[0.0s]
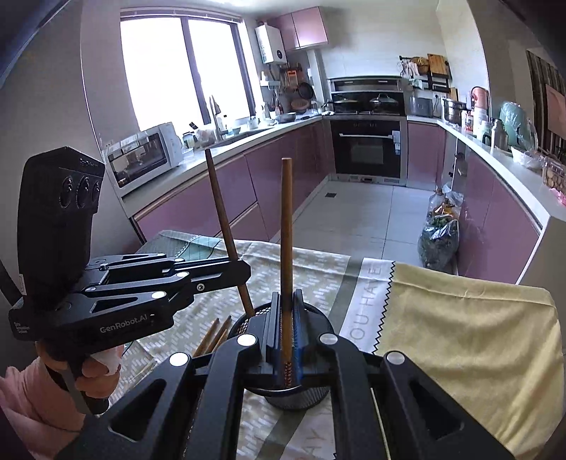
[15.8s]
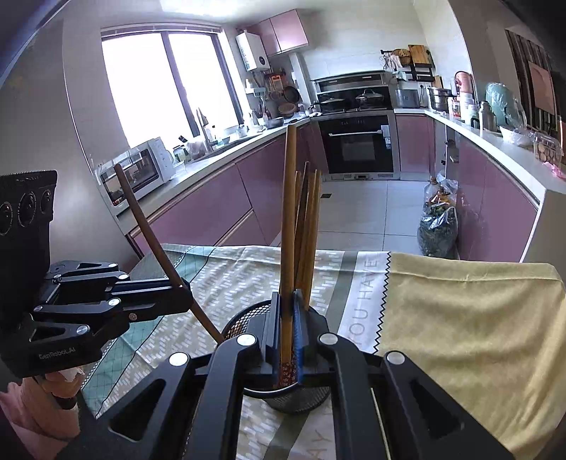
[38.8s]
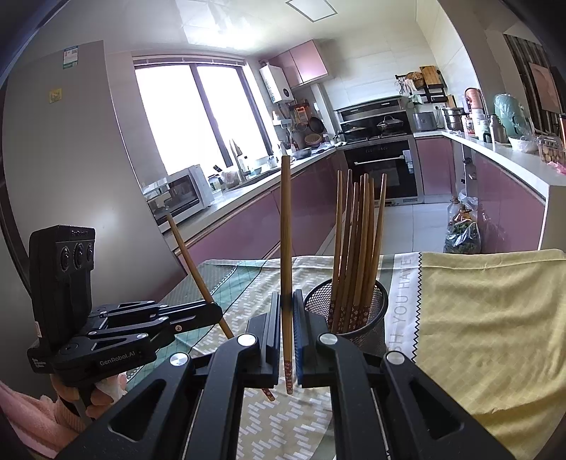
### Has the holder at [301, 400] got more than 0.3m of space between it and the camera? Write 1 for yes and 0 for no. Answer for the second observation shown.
0

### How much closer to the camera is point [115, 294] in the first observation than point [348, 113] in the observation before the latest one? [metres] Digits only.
1.76

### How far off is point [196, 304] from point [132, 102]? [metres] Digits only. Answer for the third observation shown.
1.58

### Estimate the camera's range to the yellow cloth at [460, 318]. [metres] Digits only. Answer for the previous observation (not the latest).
0.19

